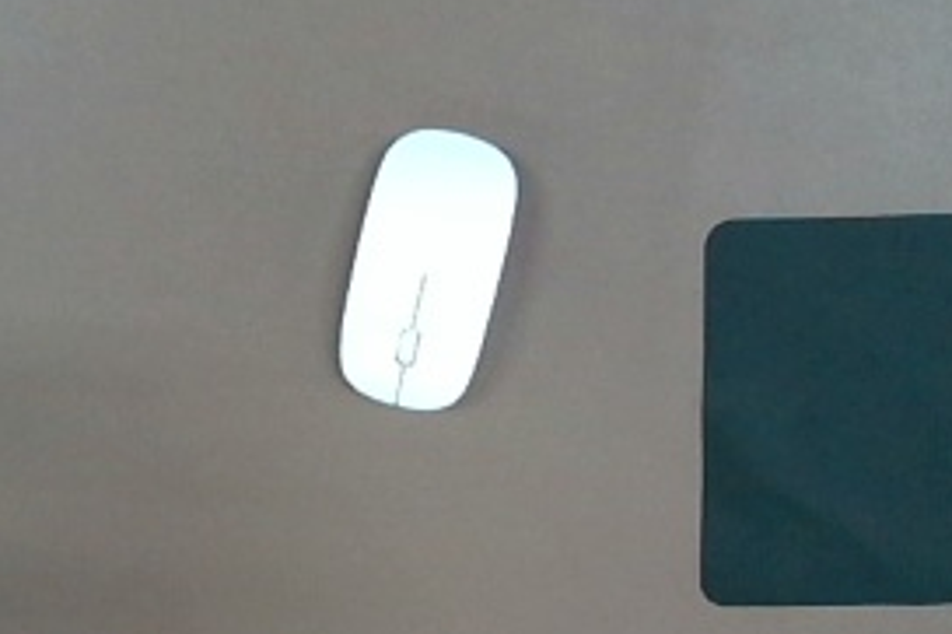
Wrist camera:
A gripper closing on the mouse at (x=442, y=197) needs an opening of about 6 centimetres.
Tip to tip, the mouse at (x=442, y=197) measures about 11 centimetres.
